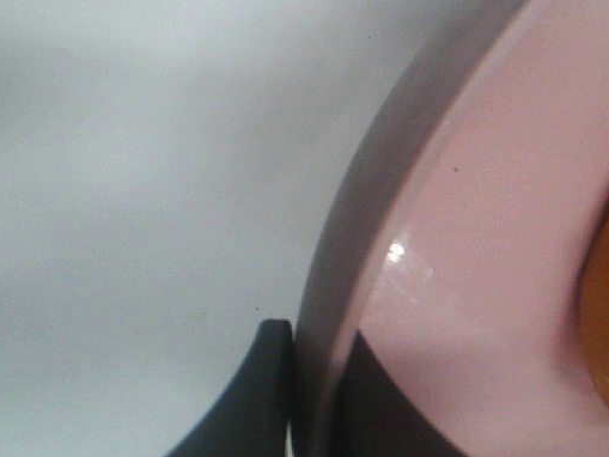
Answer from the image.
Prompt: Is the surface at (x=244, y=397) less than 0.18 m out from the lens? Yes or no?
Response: yes

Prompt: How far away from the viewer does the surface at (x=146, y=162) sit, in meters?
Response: 0.200 m

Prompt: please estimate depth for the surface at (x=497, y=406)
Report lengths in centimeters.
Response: 13.9 cm

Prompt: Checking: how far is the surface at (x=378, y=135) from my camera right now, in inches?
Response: 3.5 in

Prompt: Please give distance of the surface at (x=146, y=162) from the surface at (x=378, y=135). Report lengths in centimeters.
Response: 12.8 cm

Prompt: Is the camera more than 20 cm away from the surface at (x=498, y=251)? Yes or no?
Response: no

